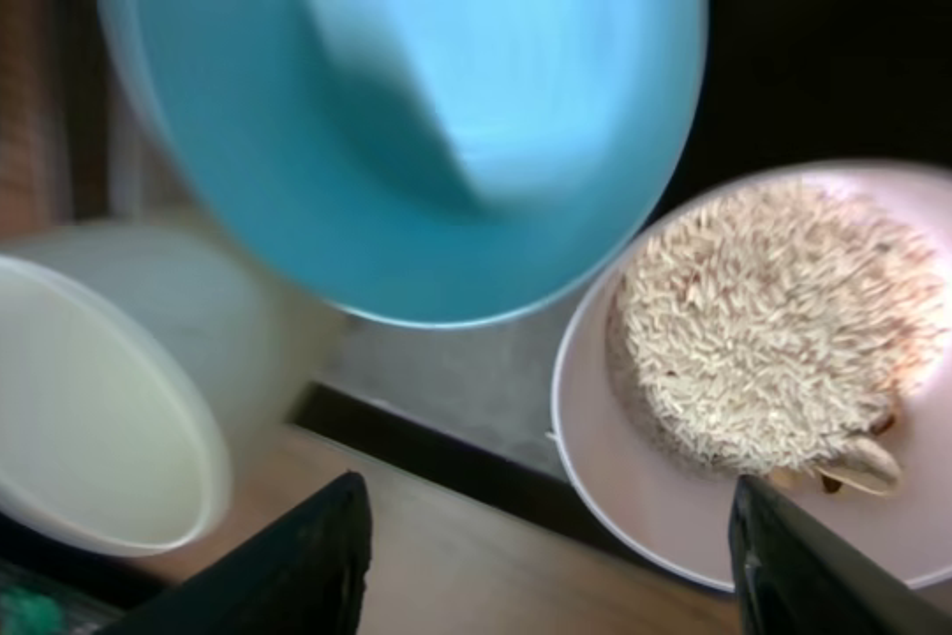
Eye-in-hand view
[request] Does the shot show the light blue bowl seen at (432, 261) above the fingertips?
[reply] yes
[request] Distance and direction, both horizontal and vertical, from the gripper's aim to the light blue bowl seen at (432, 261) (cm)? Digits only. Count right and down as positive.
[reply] (-2.9, -2.1)
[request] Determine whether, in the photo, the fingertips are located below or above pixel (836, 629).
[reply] above
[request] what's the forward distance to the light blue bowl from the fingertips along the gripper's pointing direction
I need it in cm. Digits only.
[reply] 7.1
